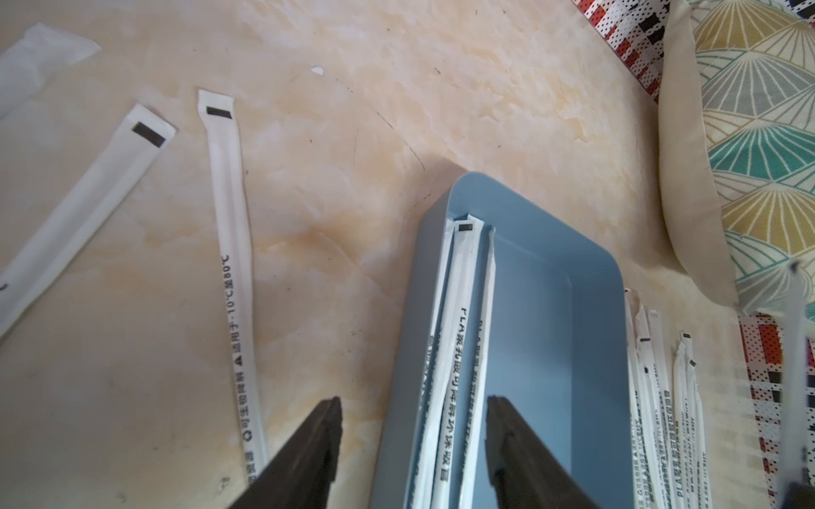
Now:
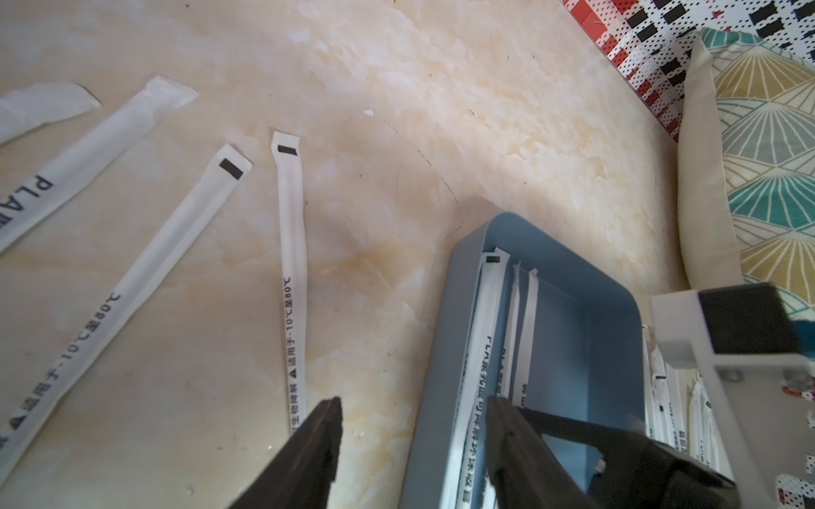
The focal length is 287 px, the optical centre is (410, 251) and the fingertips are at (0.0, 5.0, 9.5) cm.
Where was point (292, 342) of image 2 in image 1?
[235, 327]
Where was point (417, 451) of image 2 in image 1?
[389, 434]
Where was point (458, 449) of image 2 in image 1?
[433, 427]
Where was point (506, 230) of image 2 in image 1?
[479, 195]
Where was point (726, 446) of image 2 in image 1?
[709, 401]
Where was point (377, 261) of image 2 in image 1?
[335, 234]
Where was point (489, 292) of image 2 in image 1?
[462, 262]
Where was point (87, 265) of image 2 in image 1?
out of view
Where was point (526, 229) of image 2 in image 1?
[502, 194]
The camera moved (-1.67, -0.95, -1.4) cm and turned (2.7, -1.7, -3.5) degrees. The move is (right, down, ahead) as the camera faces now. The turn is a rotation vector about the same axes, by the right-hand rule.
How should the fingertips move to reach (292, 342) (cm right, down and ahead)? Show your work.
Same point in image 1: (235, 327)
Lens distortion: small
With the camera's turn undone = (235, 327) rotated by (-2.7, 1.7, 3.5) degrees = (240, 330)
Parallax in x = 240 - 292 = -52 px
Pixels from centre = 240 - 410 = -170 px
Depth = (focal length * move right - pixels from centre * move ahead) / parallax = (287 * (-1.67) - (-170) * (-1.4)) / (-52) = (-479.29 - 238) / (-52) = -717.29 / (-52) = 13.8 cm
Right of the camera ~ -5.7 cm
Down from the camera ~ 4.1 cm
Offset = (right, down, depth) - fingertips = (-5.7, 4.1, 13.8) - (0.0, 5.0, 9.5) = (-5.7, -0.9, 4.3) cm
Between the fingers? no
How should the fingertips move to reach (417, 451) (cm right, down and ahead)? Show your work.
Same point in image 1: (389, 434)
Lens distortion: small
With the camera's turn undone = (389, 434) rotated by (-2.7, 1.7, 3.5) degrees = (385, 452)
Parallax in x = 385 - 417 = -32 px
Pixels from centre = 385 - 410 = -25 px
Depth = (focal length * move right - pixels from centre * move ahead) / parallax = (287 * (-1.67) - (-25) * (-1.4)) / (-32) = (-479.29 - 35) / (-32) = -514.29 / (-32) = 16.1 cm
Right of the camera ~ 0.4 cm
Down from the camera ~ 10.6 cm
Offset = (right, down, depth) - fingertips = (0.4, 10.6, 16.1) - (0.0, 5.0, 9.5) = (0.4, 5.6, 6.6) cm
Between the fingers? no
